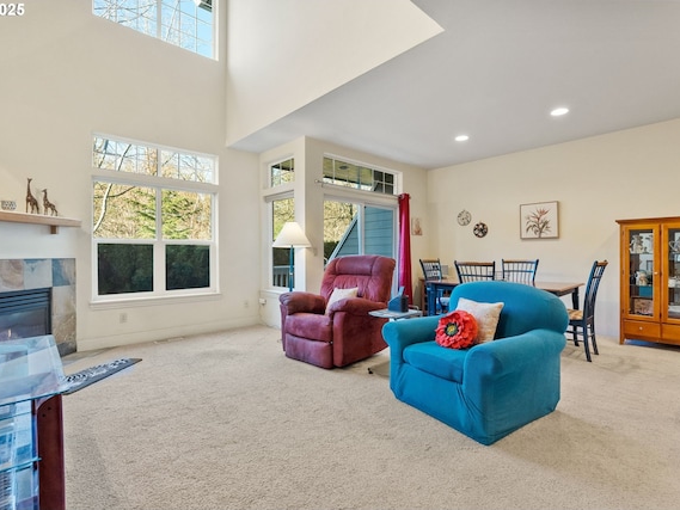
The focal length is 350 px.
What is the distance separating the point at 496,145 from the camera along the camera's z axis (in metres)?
4.82

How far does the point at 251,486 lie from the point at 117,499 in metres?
0.56

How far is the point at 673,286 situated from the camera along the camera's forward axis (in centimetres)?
365

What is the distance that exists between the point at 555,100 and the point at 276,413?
3775 millimetres

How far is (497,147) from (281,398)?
4.36 meters

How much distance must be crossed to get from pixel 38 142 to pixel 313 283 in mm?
3221

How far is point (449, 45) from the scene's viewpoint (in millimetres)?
2562

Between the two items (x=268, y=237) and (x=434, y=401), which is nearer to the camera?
(x=434, y=401)

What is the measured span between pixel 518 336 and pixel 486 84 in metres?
2.24

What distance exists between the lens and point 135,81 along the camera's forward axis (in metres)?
4.29

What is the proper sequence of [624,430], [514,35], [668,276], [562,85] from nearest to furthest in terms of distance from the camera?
[624,430], [514,35], [562,85], [668,276]

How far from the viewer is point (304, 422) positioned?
7.37ft

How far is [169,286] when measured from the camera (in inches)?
184

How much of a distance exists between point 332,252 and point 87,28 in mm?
3824

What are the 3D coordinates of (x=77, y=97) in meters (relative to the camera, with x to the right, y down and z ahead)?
(-2.83, -1.70, 3.92)

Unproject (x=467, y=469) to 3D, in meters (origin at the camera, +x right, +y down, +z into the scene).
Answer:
(0.63, 1.06, 1.72)

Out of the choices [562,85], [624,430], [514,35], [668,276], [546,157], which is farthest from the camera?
[546,157]

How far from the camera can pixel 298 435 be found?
82.1 inches

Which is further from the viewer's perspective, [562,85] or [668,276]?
[668,276]

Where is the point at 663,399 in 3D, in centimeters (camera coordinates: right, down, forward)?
(231, 103, 245)

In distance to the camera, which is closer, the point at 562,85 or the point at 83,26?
the point at 562,85

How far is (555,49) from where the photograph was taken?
2574 mm

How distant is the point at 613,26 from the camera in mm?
2309
